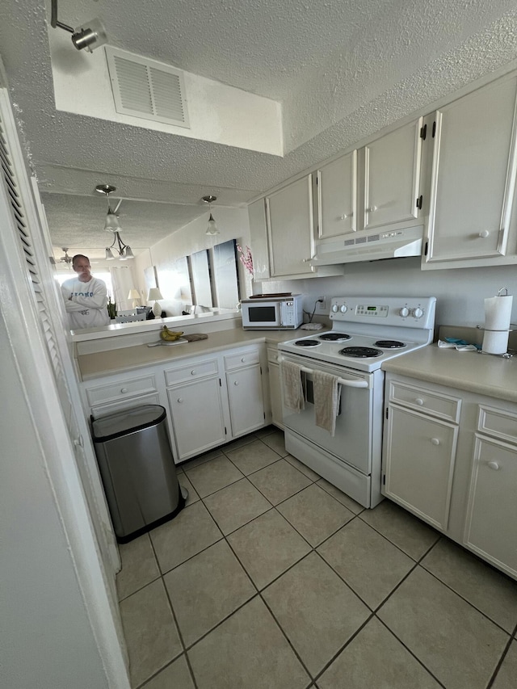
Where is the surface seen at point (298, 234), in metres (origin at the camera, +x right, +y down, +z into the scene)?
(0.31, -0.86, 2.21)

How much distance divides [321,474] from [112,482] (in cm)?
129

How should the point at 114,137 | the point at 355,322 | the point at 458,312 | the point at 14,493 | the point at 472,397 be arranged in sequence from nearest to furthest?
the point at 14,493 → the point at 472,397 → the point at 114,137 → the point at 458,312 → the point at 355,322

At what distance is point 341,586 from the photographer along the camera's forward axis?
129 cm

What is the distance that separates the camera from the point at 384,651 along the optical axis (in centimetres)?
106

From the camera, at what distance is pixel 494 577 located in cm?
128

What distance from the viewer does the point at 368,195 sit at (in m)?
1.69

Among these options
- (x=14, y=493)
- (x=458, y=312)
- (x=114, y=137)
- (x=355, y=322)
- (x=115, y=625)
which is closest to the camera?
(x=14, y=493)

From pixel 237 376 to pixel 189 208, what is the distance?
262 cm

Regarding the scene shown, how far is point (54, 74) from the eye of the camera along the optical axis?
115 centimetres

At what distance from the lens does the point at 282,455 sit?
88.6 inches

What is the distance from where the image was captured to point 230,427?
7.50 feet

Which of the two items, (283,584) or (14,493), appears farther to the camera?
(283,584)

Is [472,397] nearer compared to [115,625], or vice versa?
[115,625]

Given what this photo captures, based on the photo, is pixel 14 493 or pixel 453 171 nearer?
pixel 14 493

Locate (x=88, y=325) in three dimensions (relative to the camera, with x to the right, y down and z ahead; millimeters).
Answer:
(-1735, -190, 2895)

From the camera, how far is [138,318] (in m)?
4.64

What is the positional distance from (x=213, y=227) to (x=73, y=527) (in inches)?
91.1

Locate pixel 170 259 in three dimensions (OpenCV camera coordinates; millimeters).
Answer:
(-1825, -1750, 5852)

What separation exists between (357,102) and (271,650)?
242 cm

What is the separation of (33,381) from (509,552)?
5.70ft

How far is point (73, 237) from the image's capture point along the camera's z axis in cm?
545

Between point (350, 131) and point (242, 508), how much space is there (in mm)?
2286
